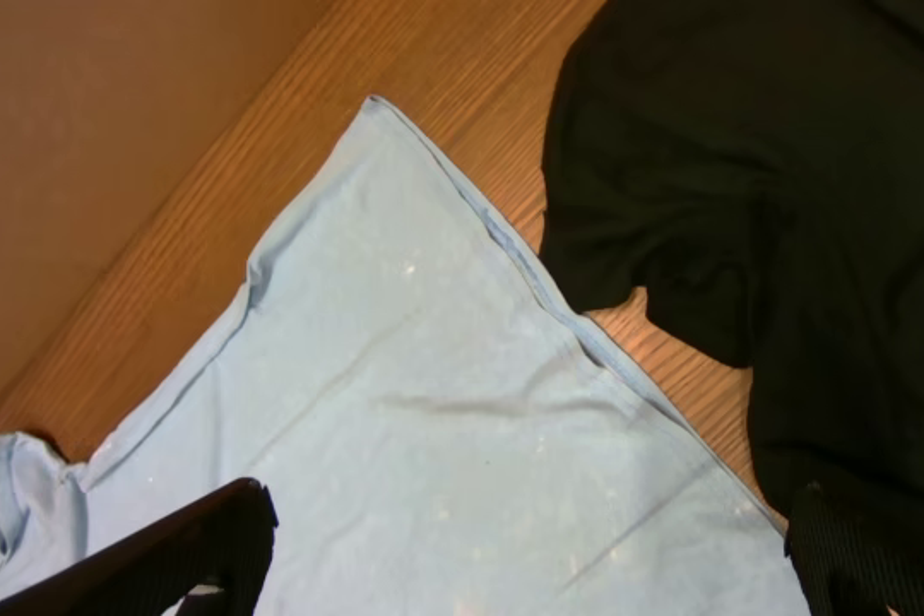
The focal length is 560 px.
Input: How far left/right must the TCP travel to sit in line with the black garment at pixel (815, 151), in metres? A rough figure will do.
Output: right 0.18
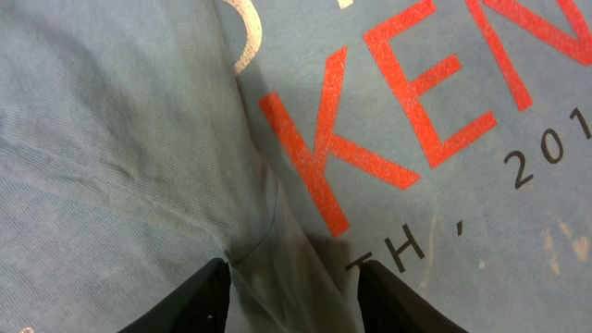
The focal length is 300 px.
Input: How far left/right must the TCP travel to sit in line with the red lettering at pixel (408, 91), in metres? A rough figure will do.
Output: right 0.04
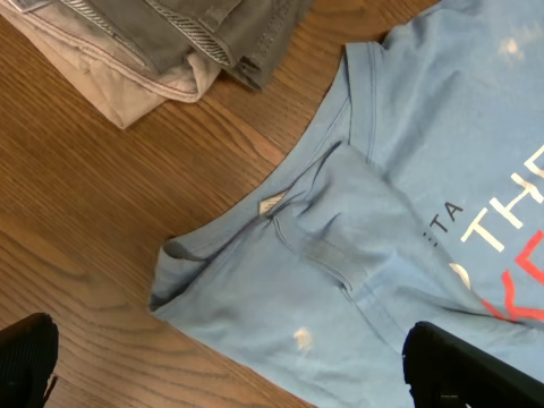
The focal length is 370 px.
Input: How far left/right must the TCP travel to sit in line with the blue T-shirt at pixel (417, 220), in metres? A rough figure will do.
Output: right 0.14
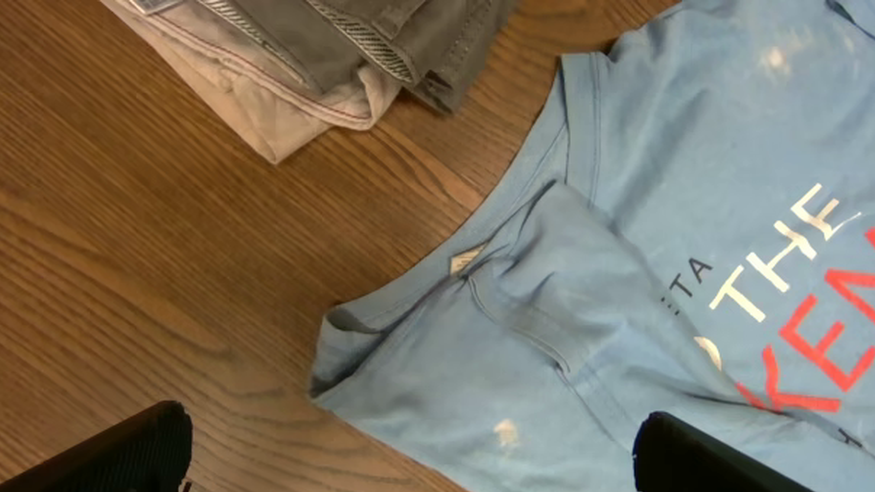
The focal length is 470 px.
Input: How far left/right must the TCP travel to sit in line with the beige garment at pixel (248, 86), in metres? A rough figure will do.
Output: left 0.09
